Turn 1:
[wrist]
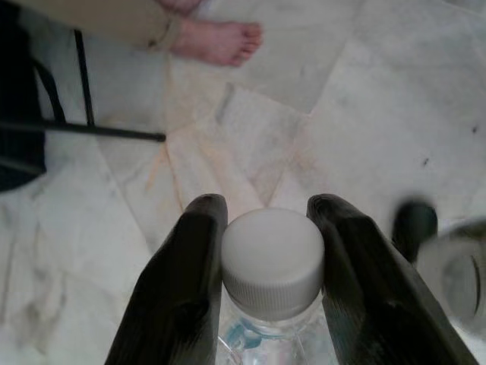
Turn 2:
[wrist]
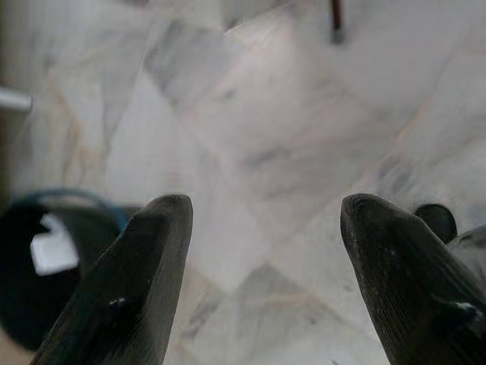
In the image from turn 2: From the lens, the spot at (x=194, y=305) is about 76.5 cm away.
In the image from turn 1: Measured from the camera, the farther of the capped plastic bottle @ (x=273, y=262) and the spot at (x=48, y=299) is the spot at (x=48, y=299).
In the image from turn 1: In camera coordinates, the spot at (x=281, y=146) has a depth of 66.0 cm.
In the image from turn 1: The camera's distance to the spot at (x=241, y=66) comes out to 69.8 cm.
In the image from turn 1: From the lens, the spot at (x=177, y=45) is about 69.5 cm away.
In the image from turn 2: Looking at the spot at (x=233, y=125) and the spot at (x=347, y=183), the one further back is the spot at (x=233, y=125).
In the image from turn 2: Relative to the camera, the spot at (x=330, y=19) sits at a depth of 61.6 cm.
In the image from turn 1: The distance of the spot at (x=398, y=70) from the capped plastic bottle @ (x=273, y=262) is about 63.5 cm.
